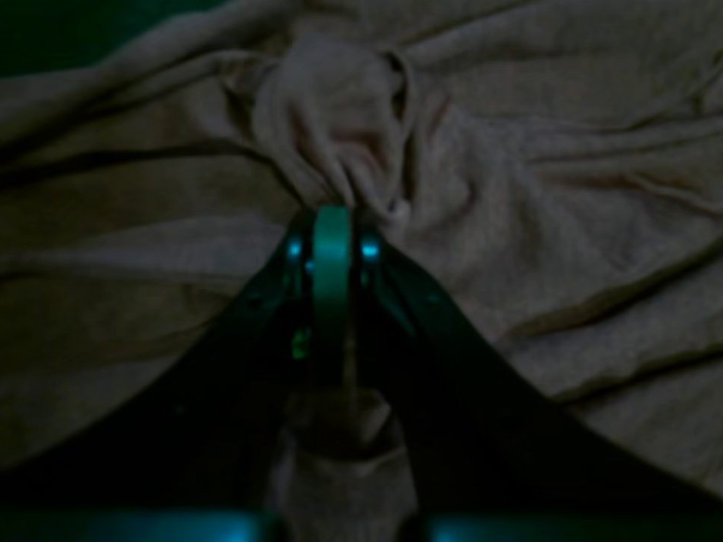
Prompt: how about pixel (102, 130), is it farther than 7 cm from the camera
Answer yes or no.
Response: yes

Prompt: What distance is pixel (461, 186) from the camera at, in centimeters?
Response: around 13.4 cm

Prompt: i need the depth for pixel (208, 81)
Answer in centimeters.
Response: around 12.1 cm

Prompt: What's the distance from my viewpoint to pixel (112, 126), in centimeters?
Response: around 12.0 cm

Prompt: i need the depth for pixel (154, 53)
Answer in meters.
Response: around 0.115 m

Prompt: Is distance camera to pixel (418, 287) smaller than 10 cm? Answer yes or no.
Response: yes

